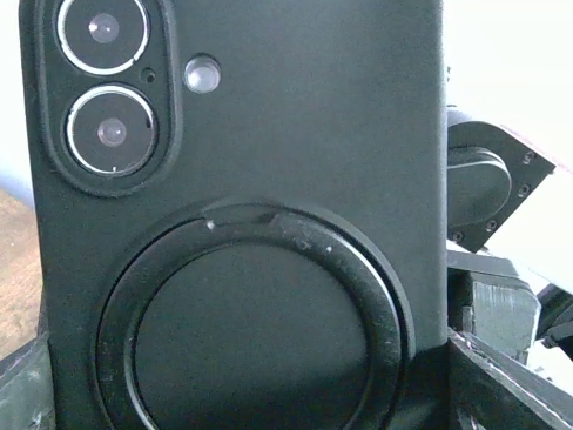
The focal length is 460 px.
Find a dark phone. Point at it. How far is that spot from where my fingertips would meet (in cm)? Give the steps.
Where the fingertips would meet: at (254, 362), depth ≈ 9.5 cm
Dark phone: at (235, 102), depth ≈ 7.8 cm
Forward = object depth − fingertip depth = 7.8 − 9.5 = -1.7 cm
Right of the fingertips ≈ -0.3 cm
Down from the fingertips ≈ -5.0 cm
Distance = √(forward² + right² + down²) = √((-1.7)² + (-0.3)² + (-5.0)²) = 5.3 cm
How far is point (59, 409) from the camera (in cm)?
8.9
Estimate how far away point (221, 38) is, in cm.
7.8
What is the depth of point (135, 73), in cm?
7.8
